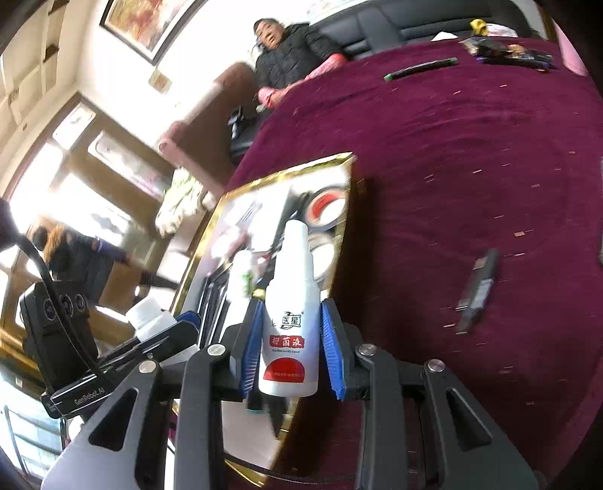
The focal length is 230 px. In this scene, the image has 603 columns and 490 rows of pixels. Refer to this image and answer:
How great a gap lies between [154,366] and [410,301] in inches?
6.53

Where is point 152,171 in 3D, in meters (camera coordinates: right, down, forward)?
(-1.862, -1.033, 2.638)

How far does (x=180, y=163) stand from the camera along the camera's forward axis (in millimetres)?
1201

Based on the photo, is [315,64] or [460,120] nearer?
[460,120]

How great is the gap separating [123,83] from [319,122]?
9.208 feet

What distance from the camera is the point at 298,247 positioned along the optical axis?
12.8 cm

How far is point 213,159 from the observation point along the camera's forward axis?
4.142 ft

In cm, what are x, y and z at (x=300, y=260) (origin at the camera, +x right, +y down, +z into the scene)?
(0.5, 0.7, 12.3)

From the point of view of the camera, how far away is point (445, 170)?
0.179 metres

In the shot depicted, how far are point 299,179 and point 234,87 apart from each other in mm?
1498

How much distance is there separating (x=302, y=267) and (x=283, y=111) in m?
0.510

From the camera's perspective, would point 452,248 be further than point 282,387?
Yes

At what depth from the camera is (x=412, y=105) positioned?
24.5 cm

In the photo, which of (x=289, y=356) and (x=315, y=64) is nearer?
(x=289, y=356)

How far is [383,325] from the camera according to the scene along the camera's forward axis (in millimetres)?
160

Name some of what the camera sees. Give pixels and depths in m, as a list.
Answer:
- spray bottle (290,320): 0.104 m

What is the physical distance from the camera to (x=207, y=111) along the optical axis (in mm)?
1175

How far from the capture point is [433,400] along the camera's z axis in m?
0.049
